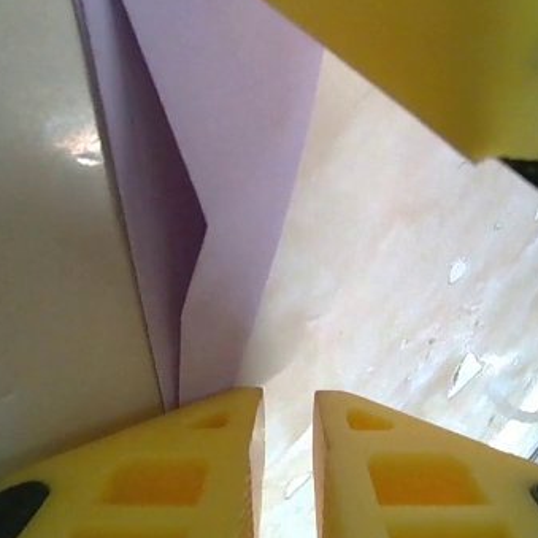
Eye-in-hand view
**Question:** Self-check: in my camera frame, up or down to aim at the paper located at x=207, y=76?
**Answer:** Up

**Question:** lateral offset of the paper from the end effector's fingertips. Answer in cm.
**Answer:** 0.9 cm left

